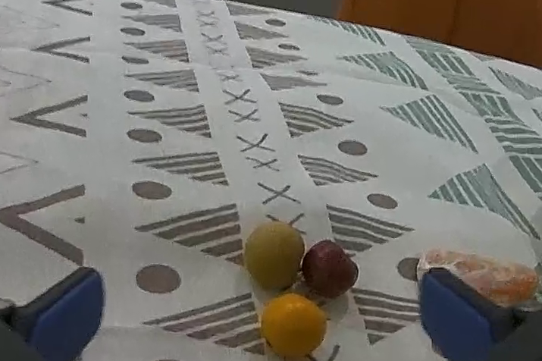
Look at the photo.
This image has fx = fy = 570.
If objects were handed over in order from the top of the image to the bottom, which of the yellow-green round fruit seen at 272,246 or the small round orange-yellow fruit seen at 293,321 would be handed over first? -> The yellow-green round fruit.
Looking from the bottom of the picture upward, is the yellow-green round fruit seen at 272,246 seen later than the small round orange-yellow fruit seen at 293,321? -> Yes.
